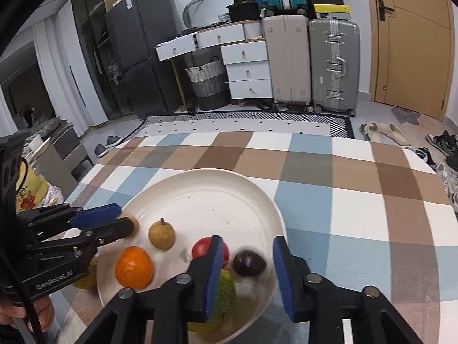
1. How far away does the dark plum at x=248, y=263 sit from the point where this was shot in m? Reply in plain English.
The picture puts the dark plum at x=248, y=263 at a depth of 0.142 metres.
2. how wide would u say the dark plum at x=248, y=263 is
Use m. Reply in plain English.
The true width of the dark plum at x=248, y=263 is 0.027 metres.
